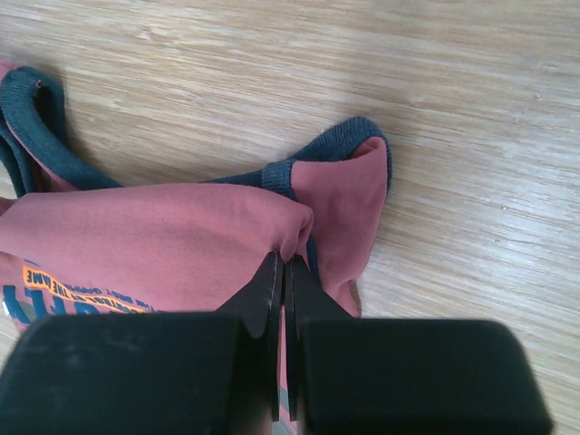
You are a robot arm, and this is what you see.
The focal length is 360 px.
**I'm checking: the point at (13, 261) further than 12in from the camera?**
No

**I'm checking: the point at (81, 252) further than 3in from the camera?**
Yes

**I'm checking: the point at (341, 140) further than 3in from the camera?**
Yes

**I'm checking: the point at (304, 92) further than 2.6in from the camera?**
Yes

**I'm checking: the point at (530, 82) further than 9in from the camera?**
No

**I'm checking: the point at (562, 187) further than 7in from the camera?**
No

